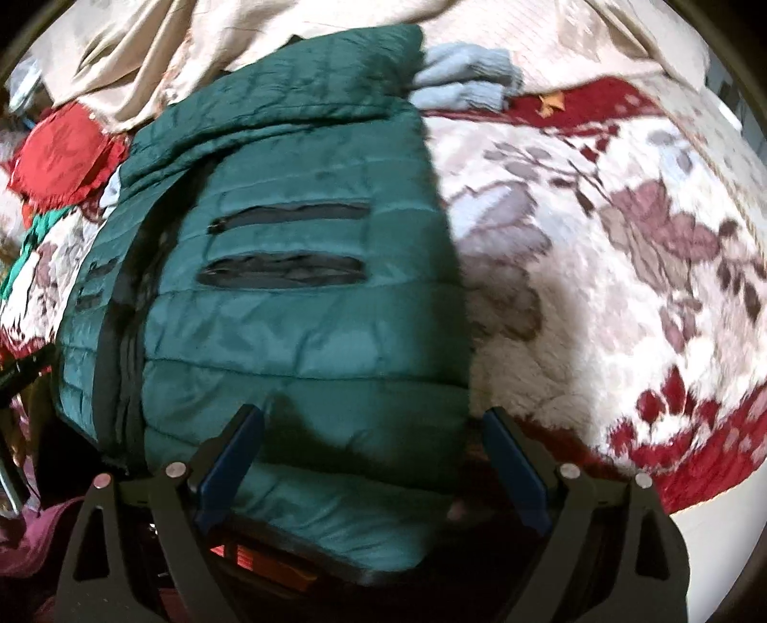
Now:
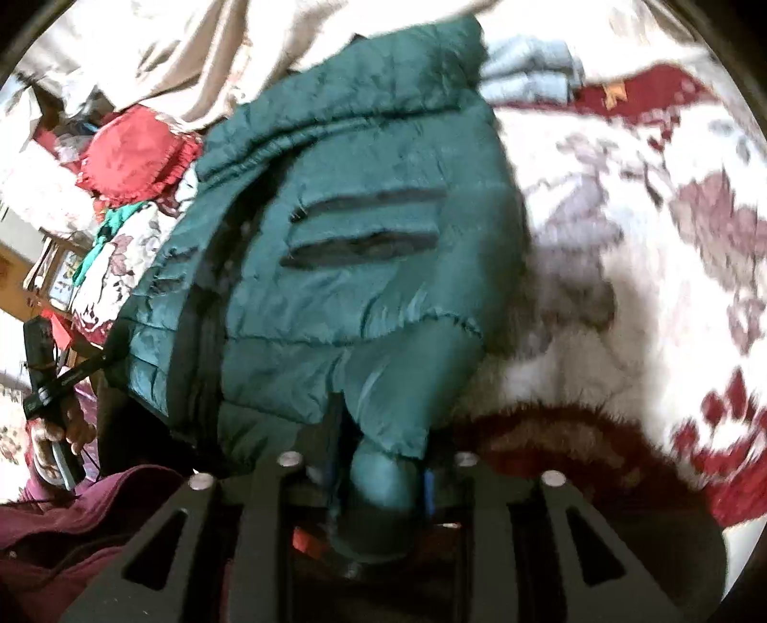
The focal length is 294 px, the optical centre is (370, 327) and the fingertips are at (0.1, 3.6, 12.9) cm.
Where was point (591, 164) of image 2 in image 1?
[521, 172]
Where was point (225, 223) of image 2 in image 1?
[143, 233]
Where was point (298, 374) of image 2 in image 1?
[222, 405]
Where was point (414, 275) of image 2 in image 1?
[340, 300]
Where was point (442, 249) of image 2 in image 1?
[369, 270]
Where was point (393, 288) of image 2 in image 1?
[317, 315]
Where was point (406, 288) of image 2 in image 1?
[331, 315]
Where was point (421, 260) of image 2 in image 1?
[346, 283]
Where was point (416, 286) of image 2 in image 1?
[343, 314]
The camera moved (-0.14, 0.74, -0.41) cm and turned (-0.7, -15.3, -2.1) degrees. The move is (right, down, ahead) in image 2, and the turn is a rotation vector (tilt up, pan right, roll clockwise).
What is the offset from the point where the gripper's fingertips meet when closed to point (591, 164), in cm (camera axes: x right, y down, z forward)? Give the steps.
In image 1: (521, 172)
Lens distortion: too large to triangulate
Depth by eye ≈ 15.5 cm
Right of the camera ≈ 17.4 cm
Down from the camera ≈ -12.8 cm
From the fingertips = (right, down, depth) − fingertips = (17.4, -12.8, 15.5) − (0.1, 3.6, 12.9) = (17.3, -16.4, 2.6) cm
Between the fingers? no
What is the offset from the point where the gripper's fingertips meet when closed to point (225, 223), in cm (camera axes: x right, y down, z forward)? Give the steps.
In image 1: (143, 233)
Lens distortion: too large to triangulate
Depth by eye ≈ 25.6 cm
Right of the camera ≈ -14.6 cm
Down from the camera ≈ -10.4 cm
From the fingertips = (right, down, depth) − fingertips = (-14.6, -10.4, 25.6) − (0.1, 3.6, 12.9) = (-14.7, -14.0, 12.7) cm
Between the fingers? no
